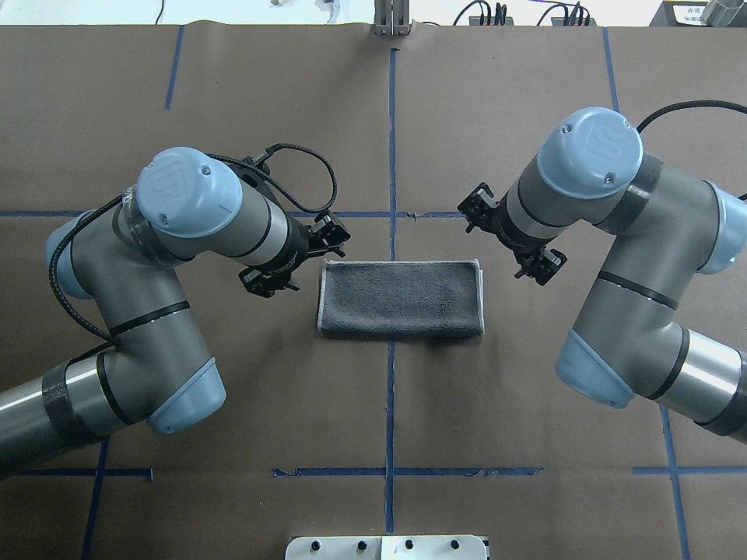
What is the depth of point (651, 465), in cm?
76.1
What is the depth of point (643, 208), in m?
0.47
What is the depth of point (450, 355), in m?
0.81
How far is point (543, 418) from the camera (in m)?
0.79
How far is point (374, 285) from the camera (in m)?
0.84
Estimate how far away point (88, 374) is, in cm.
49.1
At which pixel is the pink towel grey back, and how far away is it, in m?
(374, 299), 0.835 m
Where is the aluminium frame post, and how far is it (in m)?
(391, 17), 0.992 m
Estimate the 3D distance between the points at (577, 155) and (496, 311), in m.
0.42
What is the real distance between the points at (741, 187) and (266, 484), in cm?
89.9
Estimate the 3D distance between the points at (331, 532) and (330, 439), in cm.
12.0
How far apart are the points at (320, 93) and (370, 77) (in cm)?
9.6
